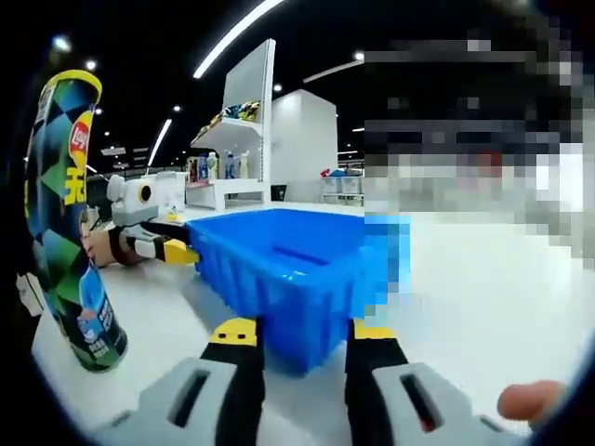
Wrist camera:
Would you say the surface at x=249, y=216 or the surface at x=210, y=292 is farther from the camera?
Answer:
surface at x=249, y=216
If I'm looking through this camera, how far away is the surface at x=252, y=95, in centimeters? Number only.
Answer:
120.1
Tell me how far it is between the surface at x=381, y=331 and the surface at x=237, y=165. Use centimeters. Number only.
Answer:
142.8
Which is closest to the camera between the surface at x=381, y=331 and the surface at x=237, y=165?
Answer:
surface at x=381, y=331
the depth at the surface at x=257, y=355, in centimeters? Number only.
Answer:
6.7
